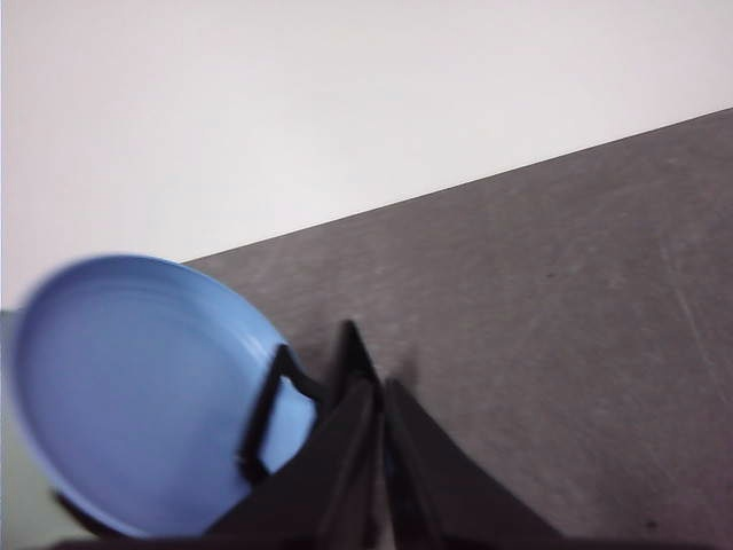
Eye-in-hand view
the blue plate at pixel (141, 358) L/R of the jaws: Left
the blue plate along-axis offset from the gripper tips: 0.186 meters
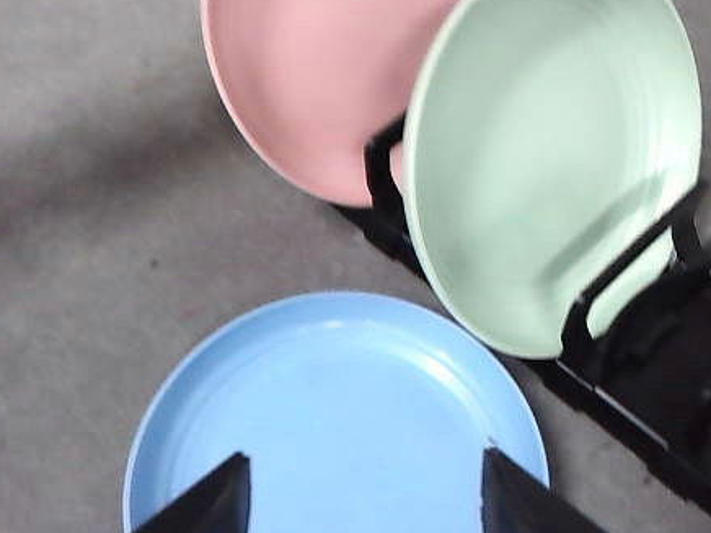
the green plate at pixel (553, 134) L/R of the jaws: Right
the pink plate at pixel (325, 4) along-axis offset from the gripper tips: 0.358 meters
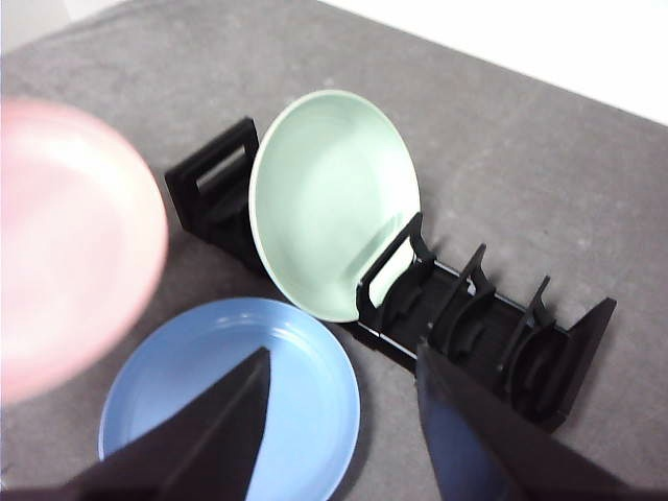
the blue plate at pixel (311, 428) L/R of the jaws: Left
the pink plate at pixel (85, 223) along-axis offset from the gripper tips: 0.209 meters
